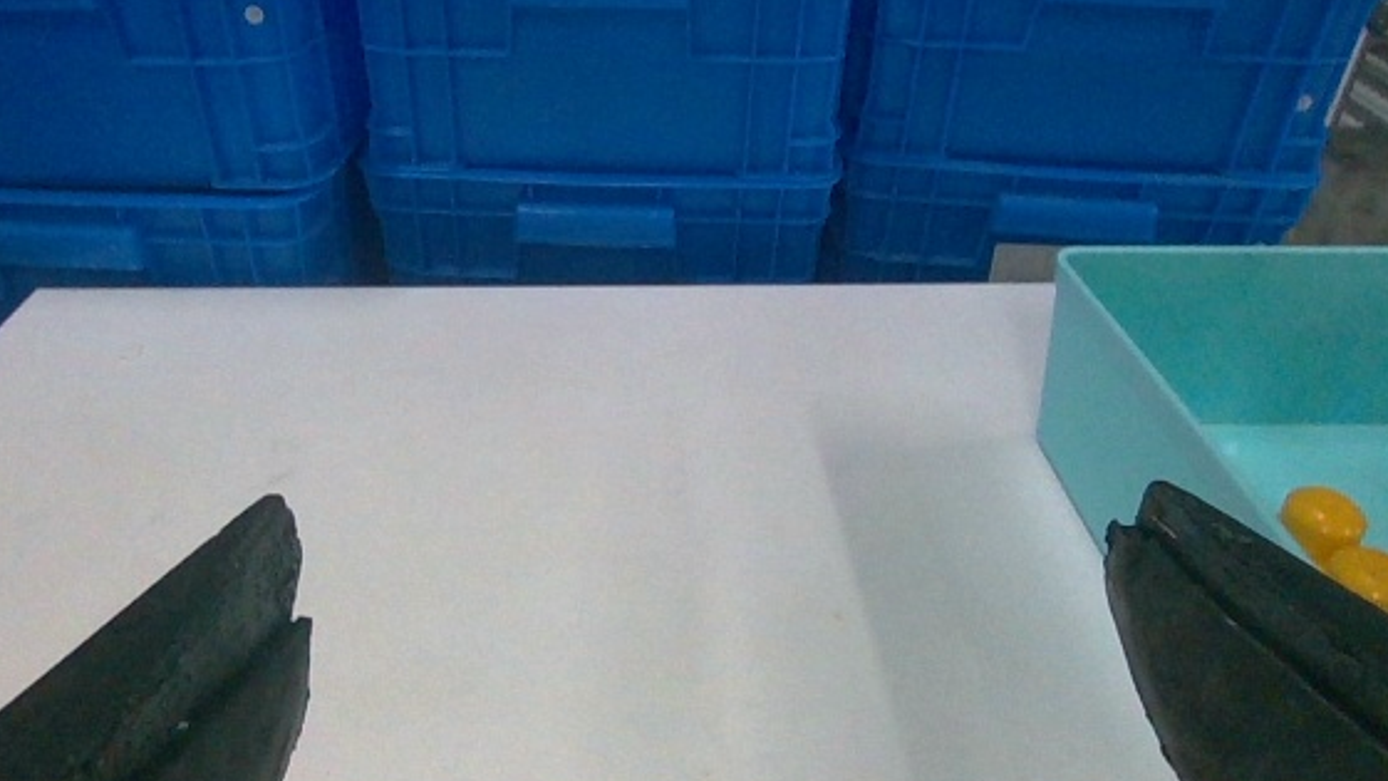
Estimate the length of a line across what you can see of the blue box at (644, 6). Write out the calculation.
True size ~ 28.5 cm
Edge pixels: (360, 6), (846, 6)
Apparent size = 846 - 360 = 486 px
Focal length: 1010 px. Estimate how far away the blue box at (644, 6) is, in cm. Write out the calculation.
Depth = focal length * true size / apparent size = 1010 * 28.5 / 486 = 59.2 cm
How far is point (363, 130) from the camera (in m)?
0.655
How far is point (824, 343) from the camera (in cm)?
56.9
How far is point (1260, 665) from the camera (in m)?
0.082
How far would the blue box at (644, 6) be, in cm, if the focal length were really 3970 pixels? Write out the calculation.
Depth = focal length * true size / apparent size = 3970 * 28.5 / 486 = 232.8 cm
